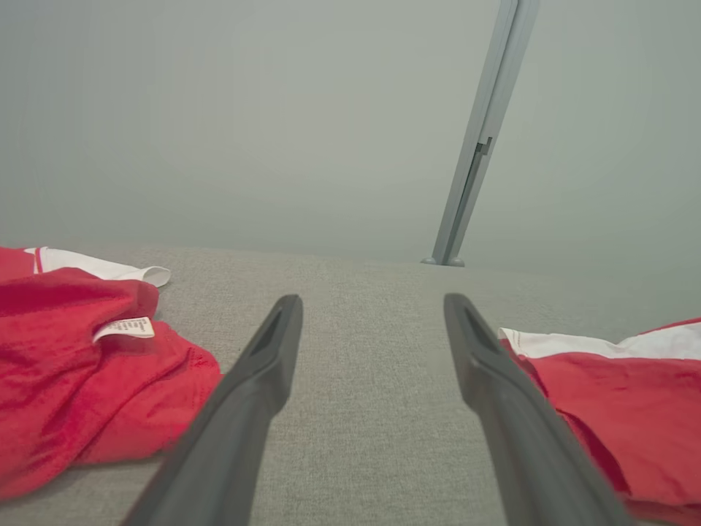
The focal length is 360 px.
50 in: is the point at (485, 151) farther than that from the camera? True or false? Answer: False.
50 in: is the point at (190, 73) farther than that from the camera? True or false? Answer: False.
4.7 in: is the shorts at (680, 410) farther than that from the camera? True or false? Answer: True.
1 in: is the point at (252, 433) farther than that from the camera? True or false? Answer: True.
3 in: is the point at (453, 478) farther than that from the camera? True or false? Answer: True.
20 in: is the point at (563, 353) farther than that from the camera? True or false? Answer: False.
